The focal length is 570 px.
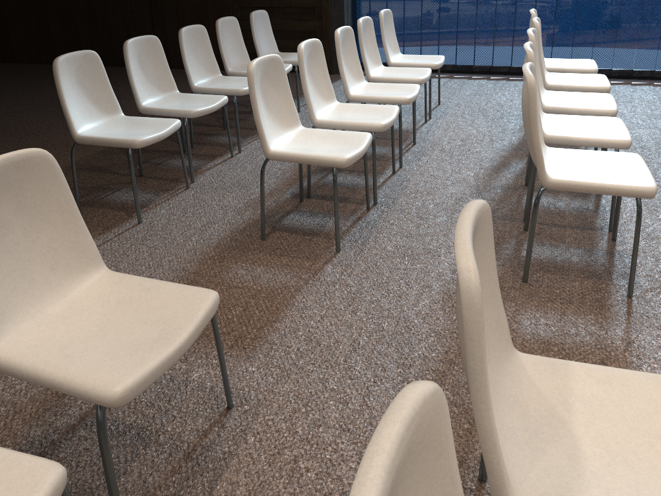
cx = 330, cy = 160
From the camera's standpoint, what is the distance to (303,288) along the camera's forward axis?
2.48 metres

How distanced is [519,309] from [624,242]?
857 mm

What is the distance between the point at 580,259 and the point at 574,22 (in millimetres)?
4165

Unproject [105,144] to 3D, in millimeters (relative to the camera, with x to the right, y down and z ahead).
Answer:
(-1227, -85, 3086)

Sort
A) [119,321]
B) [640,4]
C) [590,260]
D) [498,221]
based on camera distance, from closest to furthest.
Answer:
[119,321] < [590,260] < [498,221] < [640,4]

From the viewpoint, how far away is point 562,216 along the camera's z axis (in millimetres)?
3053

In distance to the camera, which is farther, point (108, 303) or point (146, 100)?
point (146, 100)

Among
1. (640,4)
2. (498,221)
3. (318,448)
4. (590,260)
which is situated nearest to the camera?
(318,448)

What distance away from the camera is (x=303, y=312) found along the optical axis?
2314 mm

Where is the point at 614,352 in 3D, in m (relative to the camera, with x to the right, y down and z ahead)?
(1.02, 0.69, 2.02)

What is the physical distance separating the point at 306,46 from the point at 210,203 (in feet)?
3.59

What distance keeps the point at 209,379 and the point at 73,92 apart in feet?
6.54

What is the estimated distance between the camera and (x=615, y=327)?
2.15m

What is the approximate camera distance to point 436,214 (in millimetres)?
3129

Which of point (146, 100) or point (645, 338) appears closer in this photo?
point (645, 338)

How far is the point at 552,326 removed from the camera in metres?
2.18

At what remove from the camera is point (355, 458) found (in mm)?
1635

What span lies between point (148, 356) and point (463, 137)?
342 cm

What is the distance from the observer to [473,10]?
20.7ft

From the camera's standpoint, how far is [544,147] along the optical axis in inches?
105

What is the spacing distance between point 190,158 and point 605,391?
289cm

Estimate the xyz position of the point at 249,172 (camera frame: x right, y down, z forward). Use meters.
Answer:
(-0.55, 0.08, 3.84)
